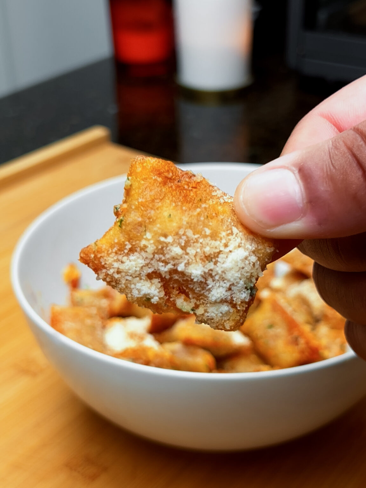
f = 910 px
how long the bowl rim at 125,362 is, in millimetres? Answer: 143 mm
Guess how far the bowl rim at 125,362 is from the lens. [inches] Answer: 14.0 in
